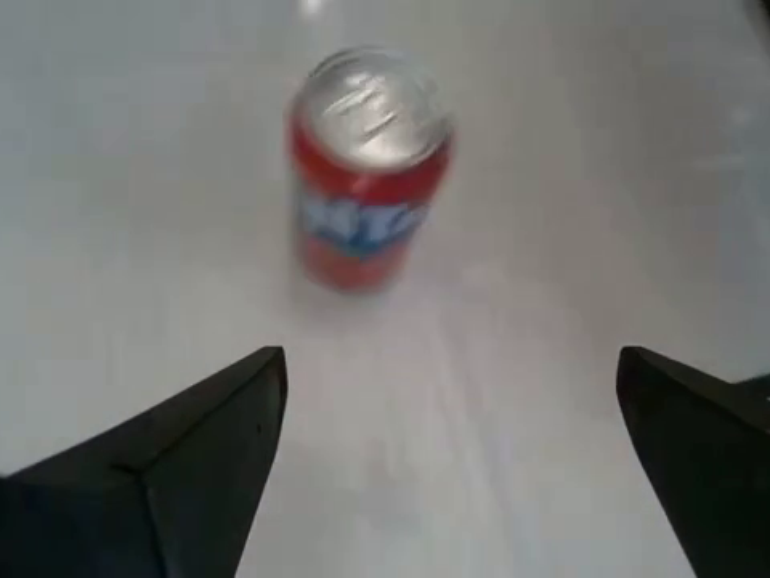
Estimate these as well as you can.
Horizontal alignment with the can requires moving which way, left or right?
left
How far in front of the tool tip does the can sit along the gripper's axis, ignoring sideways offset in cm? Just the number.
9.2
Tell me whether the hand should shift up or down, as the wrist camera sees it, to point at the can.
up
